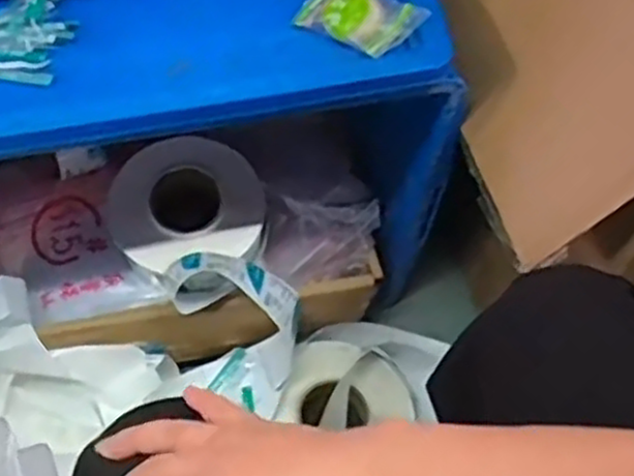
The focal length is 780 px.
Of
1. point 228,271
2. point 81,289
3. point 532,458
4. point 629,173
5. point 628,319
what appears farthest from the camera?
point 81,289

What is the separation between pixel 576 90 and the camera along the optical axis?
65.1cm

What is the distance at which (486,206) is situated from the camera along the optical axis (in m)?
0.727

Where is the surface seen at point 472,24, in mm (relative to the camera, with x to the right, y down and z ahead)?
(145, -200, 750)

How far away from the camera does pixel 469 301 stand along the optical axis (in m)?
1.019

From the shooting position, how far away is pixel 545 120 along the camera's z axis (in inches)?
27.01

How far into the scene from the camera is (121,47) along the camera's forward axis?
67.6 centimetres

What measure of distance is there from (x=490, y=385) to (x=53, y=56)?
0.450m

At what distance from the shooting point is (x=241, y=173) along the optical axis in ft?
3.025

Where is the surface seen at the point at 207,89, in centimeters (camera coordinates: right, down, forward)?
(-9.3, -12.6, 66.3)

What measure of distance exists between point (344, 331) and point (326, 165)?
0.764 ft

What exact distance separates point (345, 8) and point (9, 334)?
18.82 inches

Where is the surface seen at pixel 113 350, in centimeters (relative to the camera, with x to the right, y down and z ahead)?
(-22.6, 12.5, 85.1)

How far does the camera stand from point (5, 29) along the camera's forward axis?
2.183 ft

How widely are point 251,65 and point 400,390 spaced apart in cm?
44.0

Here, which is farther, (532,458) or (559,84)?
(559,84)

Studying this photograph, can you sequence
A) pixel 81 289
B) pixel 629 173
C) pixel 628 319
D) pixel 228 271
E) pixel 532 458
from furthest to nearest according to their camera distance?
pixel 81 289
pixel 228 271
pixel 629 173
pixel 628 319
pixel 532 458

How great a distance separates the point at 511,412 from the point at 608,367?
0.251ft

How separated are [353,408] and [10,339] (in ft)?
1.295

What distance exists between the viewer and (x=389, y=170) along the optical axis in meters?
0.926

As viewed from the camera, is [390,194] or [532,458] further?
[390,194]

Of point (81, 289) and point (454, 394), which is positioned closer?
point (454, 394)

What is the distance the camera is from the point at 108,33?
0.682 metres
